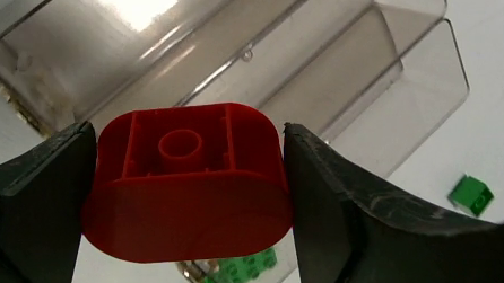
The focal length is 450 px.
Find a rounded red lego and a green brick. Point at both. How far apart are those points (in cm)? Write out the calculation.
Rounded red lego: at (188, 193), depth ≈ 12.1 cm
Green brick: at (242, 273), depth ≈ 30.7 cm
Difference across the image ≈ 10.7 cm
Depth difference = 30.7 − 12.1 = 18.6 cm
Straight-line distance = √(difference across the image² + depth difference²) = √(10.7² + 18.6²) = 21.5 cm
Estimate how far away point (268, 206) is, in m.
0.12
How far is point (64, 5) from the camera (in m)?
0.24
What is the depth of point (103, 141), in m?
0.14
